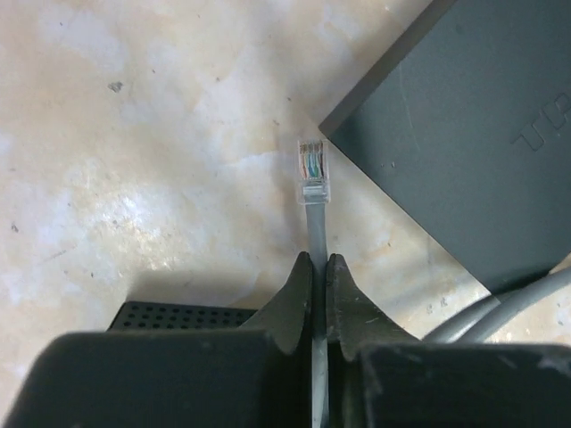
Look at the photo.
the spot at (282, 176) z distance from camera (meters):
0.144
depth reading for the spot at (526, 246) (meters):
0.131
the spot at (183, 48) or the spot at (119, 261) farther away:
spot at (119, 261)
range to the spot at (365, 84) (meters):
0.120
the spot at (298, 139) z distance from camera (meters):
0.140
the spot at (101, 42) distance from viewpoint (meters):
0.126
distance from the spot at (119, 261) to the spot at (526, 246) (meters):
0.152
